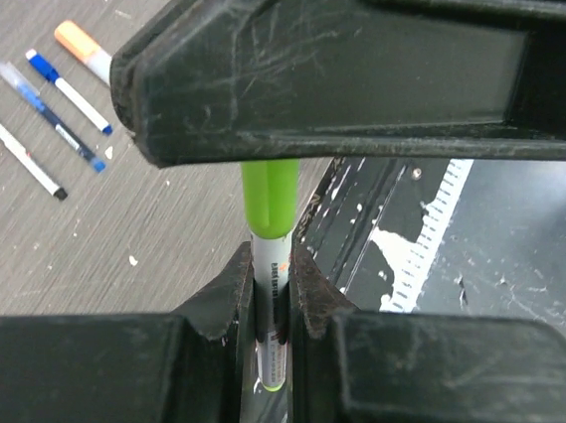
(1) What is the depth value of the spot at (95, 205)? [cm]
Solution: roughly 35.7 cm
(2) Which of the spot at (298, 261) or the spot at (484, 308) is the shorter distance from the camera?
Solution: the spot at (298, 261)
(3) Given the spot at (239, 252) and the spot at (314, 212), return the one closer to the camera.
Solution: the spot at (239, 252)
